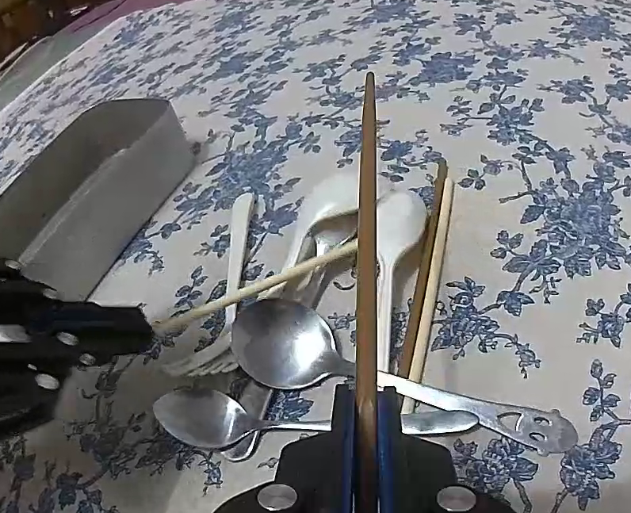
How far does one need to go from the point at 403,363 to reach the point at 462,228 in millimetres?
93

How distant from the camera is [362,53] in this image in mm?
453

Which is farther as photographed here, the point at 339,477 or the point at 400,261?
the point at 400,261

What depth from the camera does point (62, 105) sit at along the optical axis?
593 millimetres

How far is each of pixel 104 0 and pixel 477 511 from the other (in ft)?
7.036

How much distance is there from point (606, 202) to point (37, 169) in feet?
1.420

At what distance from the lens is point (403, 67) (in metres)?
0.413

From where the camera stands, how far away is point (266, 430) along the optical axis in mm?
217

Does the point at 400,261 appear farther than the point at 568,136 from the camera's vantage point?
No

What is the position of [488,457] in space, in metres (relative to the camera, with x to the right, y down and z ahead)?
(0.071, 0.084, 0.182)

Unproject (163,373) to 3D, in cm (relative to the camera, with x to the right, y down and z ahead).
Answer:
(-8.4, 6.3, 25.4)

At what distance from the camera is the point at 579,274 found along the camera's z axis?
0.229m

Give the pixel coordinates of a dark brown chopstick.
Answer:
(365, 223)

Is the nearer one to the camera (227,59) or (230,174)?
(230,174)

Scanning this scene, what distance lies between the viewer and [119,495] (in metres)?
0.209

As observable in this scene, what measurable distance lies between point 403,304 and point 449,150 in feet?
0.429

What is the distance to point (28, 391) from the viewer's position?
0.149m

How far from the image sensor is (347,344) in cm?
23.8
